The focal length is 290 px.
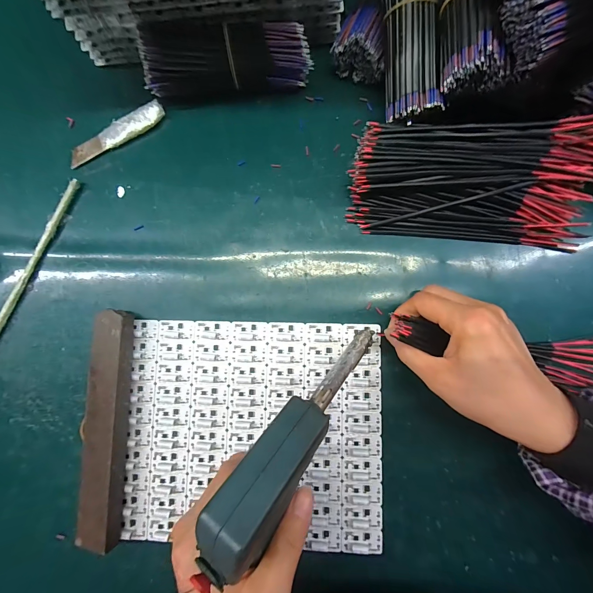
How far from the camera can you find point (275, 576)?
16.3 cm

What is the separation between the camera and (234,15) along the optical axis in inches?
10.24

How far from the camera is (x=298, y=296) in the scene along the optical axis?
280 millimetres

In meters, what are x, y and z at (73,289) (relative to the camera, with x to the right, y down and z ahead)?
(-0.220, -0.007, 0.288)

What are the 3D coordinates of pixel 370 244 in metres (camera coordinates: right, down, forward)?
(0.071, -0.050, 0.280)

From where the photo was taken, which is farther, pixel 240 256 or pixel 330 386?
pixel 240 256

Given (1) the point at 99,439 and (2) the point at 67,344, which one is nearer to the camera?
(1) the point at 99,439

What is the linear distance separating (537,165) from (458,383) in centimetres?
19.5

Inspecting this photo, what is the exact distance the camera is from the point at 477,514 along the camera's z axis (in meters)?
0.252

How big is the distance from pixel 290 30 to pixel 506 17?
0.162m

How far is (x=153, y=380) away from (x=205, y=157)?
0.223 metres

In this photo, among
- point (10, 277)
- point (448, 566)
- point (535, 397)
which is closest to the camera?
point (535, 397)

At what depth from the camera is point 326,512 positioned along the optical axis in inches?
10.16

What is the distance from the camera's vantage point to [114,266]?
0.941 feet

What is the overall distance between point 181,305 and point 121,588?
258 millimetres

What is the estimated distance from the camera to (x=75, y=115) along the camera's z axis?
300 millimetres

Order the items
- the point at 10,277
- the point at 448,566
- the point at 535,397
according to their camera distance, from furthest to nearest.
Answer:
the point at 10,277 → the point at 448,566 → the point at 535,397

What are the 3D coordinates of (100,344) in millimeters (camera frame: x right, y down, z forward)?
(-175, 43, 263)

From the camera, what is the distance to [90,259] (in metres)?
0.289

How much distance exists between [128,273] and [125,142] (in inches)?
5.15

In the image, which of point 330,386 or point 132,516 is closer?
point 330,386

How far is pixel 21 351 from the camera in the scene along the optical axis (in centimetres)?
28.4

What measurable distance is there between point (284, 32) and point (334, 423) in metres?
0.344
